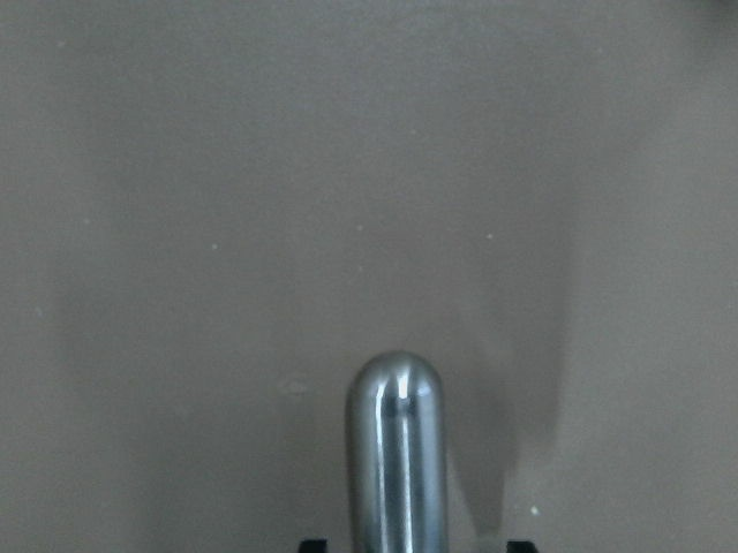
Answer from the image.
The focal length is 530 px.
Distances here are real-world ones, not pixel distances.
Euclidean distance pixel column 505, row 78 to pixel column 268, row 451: 12.4 centimetres
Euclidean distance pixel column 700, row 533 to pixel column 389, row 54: 17.3 centimetres
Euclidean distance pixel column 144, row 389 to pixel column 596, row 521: 14.2 centimetres
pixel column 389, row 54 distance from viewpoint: 14.0 centimetres
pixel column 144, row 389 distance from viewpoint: 15.1 centimetres
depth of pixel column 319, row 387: 15.3 centimetres
